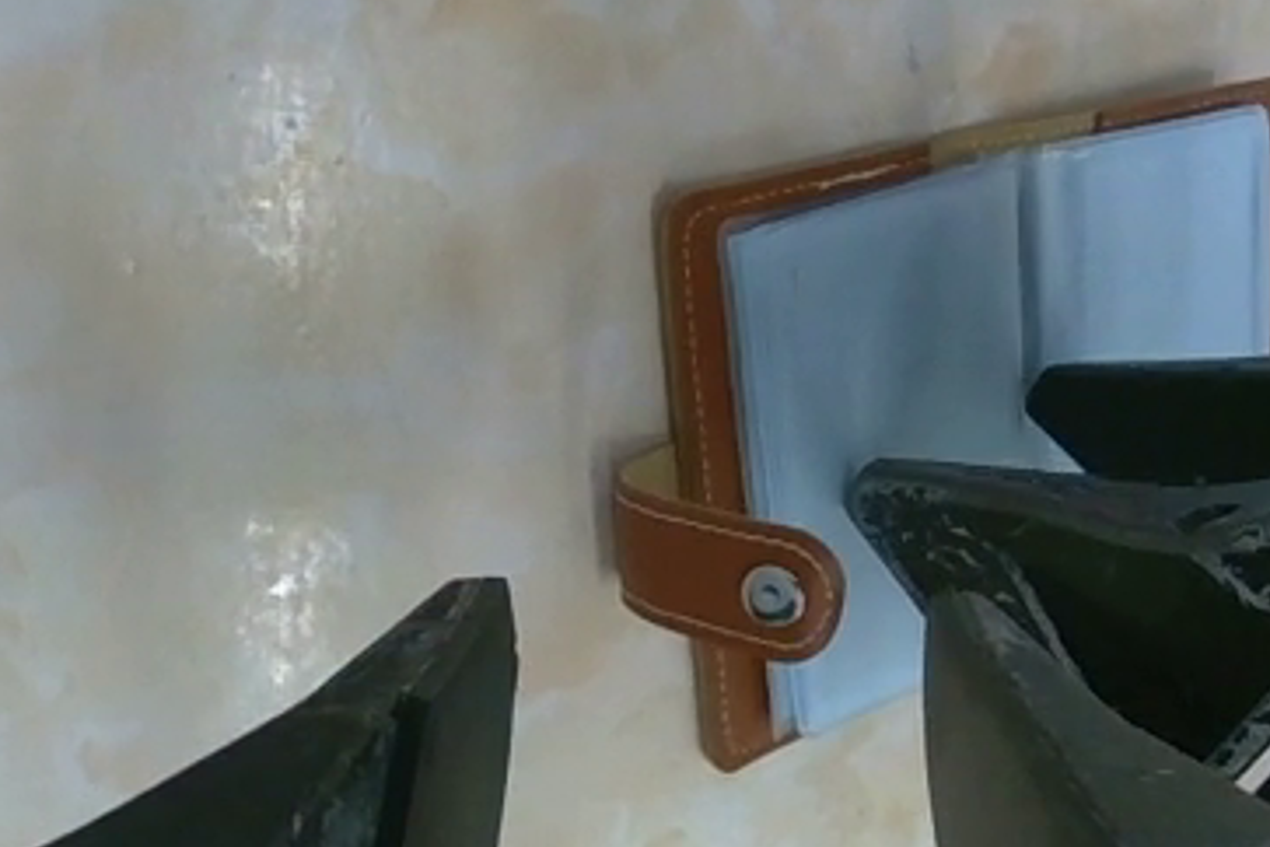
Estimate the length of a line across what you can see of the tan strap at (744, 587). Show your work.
Physical span ≈ 3.9 cm
Edges: (614, 507), (826, 637)
Apparent span = √((826 - 614)² + (637 - 507)²) = 249 px
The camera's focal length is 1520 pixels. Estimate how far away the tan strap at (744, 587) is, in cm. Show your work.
Distance = focal length × physical span / apparent span = 1520 × 3.9 / 249 = 23.8 cm
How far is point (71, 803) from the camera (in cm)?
19.9
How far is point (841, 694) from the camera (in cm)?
27.9
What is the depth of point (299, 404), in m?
0.209
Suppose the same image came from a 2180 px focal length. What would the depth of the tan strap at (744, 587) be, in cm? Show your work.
Distance = focal length × physical span / apparent span = 2180 × 3.9 / 249 = 34.1 cm
